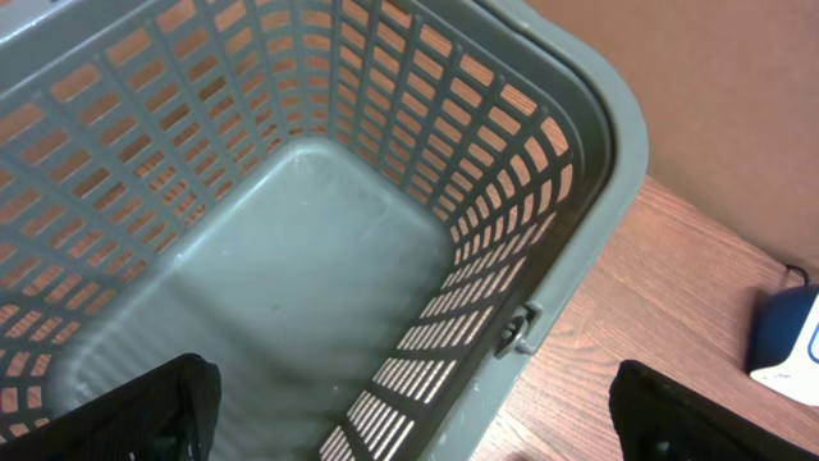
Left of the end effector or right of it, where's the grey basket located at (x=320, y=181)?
Left.

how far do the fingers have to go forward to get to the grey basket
Around 15 inches.

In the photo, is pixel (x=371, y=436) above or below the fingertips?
Below.

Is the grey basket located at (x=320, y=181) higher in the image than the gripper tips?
Yes.

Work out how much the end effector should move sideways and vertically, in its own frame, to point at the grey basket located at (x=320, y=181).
Left 4 inches and down 3 inches.

